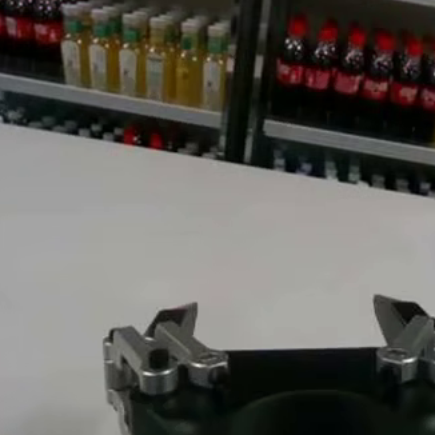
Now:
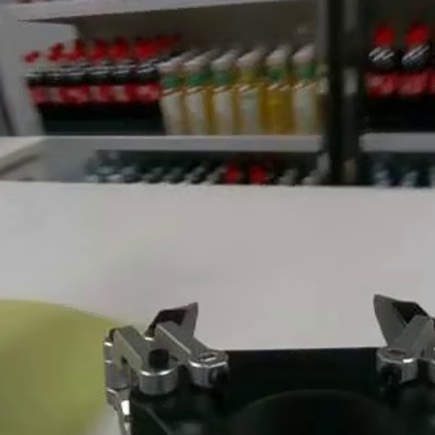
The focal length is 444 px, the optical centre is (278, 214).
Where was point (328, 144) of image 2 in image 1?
[230, 123]
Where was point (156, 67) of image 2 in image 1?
[60, 7]
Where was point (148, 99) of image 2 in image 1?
[45, 40]
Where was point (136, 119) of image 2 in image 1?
[27, 59]
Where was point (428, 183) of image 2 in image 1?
[325, 177]
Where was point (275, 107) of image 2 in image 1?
[183, 76]
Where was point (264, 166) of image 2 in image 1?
[164, 134]
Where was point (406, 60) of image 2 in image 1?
[317, 55]
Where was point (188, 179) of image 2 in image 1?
[82, 134]
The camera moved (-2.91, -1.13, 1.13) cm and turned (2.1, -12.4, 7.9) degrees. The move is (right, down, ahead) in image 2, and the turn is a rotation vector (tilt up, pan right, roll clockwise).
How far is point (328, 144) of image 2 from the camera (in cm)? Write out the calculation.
Same point in image 1: (230, 123)
Lens distortion: small
Corrected for the turn = (230, 123) rotated by (-2.1, 12.4, -7.9) degrees = (315, 141)
Shift in x = 315 - 328 = -13 px
Pixels from centre = 315 - 278 = 37 px
Depth = (focal length * move right - pixels from centre * move ahead) / shift = (444 * (-2.91) - 37 * 1.13) / (-13) = (-1292.04 - 41.81) / (-13) = -1333.85 / (-13) = 102.6 cm
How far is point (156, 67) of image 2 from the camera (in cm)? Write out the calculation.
Same point in image 1: (60, 7)
Lens distortion: small
Corrected for the turn = (60, 7) rotated by (-2.1, 12.4, -7.9) degrees = (149, 65)
Shift in x = 149 - 156 = -7 px, too small to triangulate
Estimated depth: about 118.1 cm
